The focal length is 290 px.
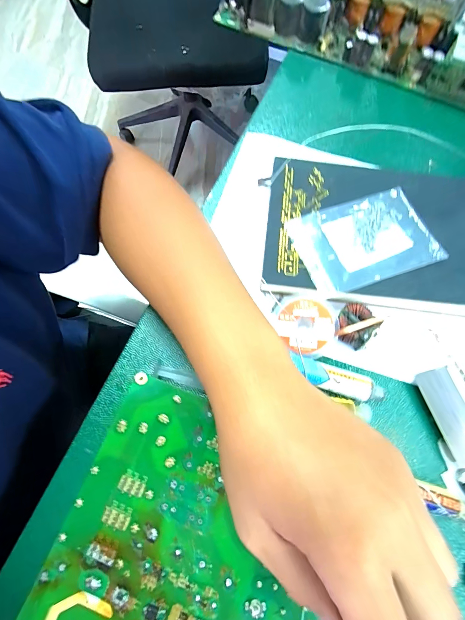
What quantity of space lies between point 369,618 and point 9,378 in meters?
0.247

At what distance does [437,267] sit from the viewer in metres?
0.247

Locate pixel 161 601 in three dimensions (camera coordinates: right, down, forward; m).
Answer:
(-0.040, 0.164, 0.161)

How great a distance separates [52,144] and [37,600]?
27.4 cm

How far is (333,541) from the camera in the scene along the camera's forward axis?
0.102m

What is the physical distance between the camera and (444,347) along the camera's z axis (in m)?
0.244

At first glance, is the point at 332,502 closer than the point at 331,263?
Yes

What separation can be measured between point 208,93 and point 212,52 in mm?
199

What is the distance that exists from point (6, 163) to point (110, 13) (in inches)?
38.71

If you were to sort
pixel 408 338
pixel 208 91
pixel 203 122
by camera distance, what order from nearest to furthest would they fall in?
pixel 408 338 → pixel 208 91 → pixel 203 122

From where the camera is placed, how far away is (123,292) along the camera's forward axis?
1.332ft

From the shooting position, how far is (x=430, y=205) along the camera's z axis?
0.272 meters

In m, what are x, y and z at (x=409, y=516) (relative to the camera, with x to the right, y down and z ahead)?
(0.069, 0.080, 0.111)

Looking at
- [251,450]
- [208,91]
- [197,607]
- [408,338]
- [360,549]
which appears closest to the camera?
[360,549]

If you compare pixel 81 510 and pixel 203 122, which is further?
pixel 203 122

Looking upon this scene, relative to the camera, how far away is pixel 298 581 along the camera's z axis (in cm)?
13.1

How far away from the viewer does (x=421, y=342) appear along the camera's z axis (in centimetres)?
24.4

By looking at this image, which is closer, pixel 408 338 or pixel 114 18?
pixel 408 338

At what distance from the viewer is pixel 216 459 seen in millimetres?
183

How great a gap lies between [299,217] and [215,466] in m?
0.213

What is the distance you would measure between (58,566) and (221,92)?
4.164 ft

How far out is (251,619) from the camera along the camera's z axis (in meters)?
0.161

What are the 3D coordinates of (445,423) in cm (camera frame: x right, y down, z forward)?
(16.2, 8.7, 21.7)
